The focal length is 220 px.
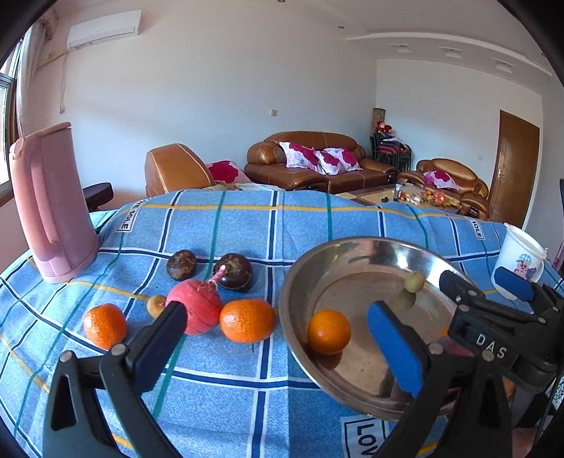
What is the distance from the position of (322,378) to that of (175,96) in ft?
8.272

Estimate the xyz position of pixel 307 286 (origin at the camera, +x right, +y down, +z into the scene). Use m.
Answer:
(0.026, 0.059, 0.220)

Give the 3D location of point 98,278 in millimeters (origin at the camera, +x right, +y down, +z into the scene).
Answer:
(-245, 63, 209)

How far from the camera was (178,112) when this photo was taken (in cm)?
188.3

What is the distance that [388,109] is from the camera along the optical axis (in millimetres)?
3563

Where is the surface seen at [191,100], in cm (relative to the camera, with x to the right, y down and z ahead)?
(-96.0, -139.9, 191.0)

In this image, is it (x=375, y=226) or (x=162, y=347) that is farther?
(x=375, y=226)

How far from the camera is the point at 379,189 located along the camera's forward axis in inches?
73.50

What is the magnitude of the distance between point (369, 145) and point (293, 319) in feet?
14.838

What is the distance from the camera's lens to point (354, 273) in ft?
0.848

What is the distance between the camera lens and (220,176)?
70.73 inches

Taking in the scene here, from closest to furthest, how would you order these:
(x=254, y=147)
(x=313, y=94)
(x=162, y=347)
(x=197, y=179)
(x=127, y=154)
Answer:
1. (x=162, y=347)
2. (x=197, y=179)
3. (x=127, y=154)
4. (x=254, y=147)
5. (x=313, y=94)

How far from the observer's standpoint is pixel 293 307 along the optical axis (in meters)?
0.181

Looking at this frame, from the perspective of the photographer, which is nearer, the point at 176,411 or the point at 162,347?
the point at 162,347

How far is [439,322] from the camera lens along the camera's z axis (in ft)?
0.594

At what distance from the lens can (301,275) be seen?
0.216 metres

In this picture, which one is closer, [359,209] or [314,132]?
[359,209]

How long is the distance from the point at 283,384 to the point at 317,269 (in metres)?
0.132

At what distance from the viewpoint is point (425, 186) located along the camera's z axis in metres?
2.631

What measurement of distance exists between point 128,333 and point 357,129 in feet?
14.056

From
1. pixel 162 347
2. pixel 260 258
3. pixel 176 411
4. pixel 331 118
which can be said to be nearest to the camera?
pixel 162 347

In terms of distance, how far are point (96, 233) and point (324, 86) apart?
355.6 centimetres

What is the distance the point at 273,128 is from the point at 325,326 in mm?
2870
